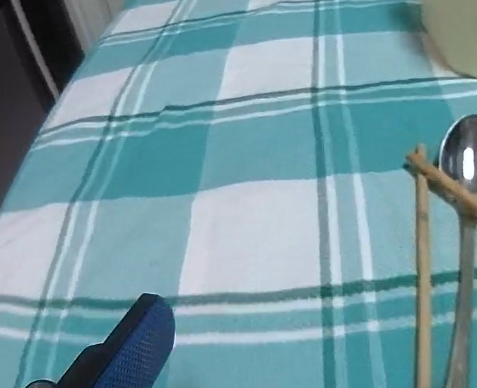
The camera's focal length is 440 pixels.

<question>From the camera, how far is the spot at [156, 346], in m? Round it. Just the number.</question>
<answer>0.11</answer>
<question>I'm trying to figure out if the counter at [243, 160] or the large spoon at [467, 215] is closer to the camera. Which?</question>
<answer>large spoon</answer>
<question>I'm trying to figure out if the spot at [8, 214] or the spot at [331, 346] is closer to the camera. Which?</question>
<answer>spot at [331, 346]</answer>
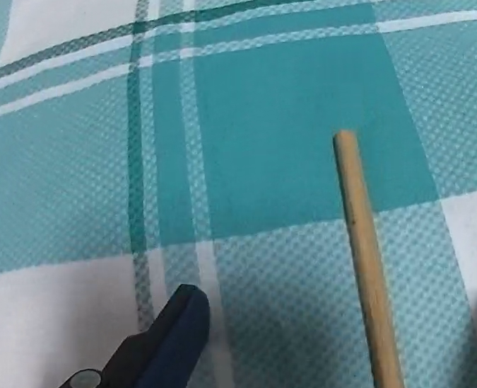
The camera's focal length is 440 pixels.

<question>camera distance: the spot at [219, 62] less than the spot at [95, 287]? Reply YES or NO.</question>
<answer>NO.</answer>
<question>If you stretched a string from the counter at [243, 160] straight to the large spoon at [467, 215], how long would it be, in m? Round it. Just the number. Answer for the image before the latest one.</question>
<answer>0.15</answer>
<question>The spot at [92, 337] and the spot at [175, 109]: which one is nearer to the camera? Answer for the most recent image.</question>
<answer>spot at [92, 337]</answer>
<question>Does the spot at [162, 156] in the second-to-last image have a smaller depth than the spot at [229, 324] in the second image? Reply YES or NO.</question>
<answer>NO.</answer>
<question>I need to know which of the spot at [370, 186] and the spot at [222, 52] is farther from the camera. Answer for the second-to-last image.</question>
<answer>spot at [222, 52]</answer>
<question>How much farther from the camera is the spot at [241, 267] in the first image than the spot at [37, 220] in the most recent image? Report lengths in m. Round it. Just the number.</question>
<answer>0.09</answer>
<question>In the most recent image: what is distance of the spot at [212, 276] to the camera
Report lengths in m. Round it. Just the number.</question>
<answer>0.13</answer>
